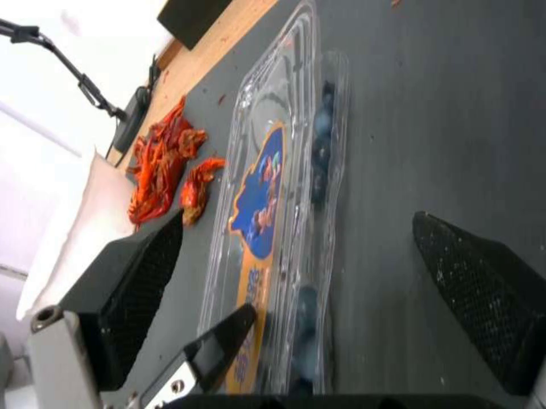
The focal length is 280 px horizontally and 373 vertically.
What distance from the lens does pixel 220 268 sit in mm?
253

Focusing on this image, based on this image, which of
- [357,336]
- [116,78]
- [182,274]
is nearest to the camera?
[357,336]

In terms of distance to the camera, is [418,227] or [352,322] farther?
[352,322]

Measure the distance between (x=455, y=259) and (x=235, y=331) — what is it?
101 mm

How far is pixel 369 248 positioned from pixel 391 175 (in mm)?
36

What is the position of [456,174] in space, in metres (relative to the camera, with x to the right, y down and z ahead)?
(0.094, -0.014, 0.141)

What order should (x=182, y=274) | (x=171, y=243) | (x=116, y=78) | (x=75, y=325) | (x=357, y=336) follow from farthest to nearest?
(x=116, y=78), (x=182, y=274), (x=357, y=336), (x=171, y=243), (x=75, y=325)

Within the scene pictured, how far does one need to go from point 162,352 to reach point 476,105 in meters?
0.296

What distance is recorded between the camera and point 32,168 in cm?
105.1

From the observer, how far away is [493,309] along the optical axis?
76 mm

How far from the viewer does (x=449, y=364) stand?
0.119 meters

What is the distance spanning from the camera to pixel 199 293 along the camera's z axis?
26.6 cm

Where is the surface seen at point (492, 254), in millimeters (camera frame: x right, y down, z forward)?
(66, 10, 82)

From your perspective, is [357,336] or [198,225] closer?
[357,336]

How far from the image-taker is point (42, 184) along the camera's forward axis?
1070 mm

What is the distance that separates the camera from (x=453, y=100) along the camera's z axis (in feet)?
0.506

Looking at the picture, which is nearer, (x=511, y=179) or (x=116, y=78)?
(x=511, y=179)

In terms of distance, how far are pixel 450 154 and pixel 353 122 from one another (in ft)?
0.230

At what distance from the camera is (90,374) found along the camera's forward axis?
0.065 m

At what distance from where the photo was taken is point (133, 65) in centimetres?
77.9

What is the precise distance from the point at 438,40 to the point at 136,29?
2.403 feet

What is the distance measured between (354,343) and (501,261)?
0.280ft

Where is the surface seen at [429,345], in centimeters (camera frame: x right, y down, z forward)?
(7.1, 4.7, 12.6)
